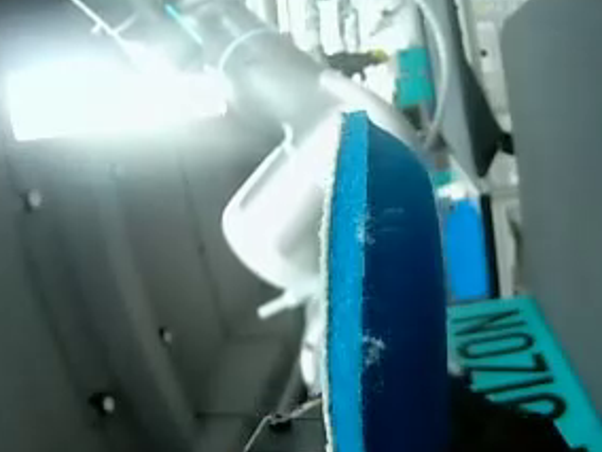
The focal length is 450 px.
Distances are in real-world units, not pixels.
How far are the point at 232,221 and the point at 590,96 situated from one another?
31.0 cm

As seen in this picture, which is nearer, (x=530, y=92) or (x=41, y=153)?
(x=530, y=92)

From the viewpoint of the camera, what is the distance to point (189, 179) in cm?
403.6

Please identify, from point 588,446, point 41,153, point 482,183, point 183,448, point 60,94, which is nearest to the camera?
point 588,446

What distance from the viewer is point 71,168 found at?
8.941 feet

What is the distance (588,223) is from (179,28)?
0.51 m

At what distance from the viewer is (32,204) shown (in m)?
2.43

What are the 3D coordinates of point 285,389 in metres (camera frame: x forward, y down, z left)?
(4.251, 1.603, 0.207)

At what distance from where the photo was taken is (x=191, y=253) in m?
4.03

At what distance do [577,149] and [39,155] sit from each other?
2894mm

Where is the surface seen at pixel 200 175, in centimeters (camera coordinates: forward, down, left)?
(419.5, -47.2, 97.2)

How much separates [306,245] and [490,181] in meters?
1.03

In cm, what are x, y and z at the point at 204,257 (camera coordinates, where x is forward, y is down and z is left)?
(419.9, 29.8, 92.5)

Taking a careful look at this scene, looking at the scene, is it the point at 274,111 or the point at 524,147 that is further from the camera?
the point at 524,147

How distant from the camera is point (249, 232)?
14.53 inches

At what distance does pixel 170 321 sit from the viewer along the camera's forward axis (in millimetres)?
3670

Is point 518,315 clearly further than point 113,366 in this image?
No

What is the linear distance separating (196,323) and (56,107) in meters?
2.66

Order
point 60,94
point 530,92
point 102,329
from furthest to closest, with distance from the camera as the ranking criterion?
point 102,329
point 60,94
point 530,92

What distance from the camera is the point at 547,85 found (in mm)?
382

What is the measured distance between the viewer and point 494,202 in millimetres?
1247

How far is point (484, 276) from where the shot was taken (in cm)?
147.2

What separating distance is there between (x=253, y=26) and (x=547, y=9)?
0.31 meters
